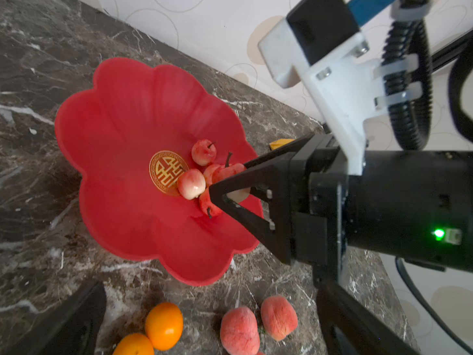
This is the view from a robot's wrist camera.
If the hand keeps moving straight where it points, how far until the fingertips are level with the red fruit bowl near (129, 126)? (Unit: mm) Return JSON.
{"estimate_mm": 201}
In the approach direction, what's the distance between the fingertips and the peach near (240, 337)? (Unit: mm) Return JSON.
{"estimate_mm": 59}
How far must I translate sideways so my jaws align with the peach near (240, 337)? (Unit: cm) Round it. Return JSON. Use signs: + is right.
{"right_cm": 3}
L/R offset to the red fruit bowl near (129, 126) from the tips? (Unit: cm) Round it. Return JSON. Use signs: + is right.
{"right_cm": -10}
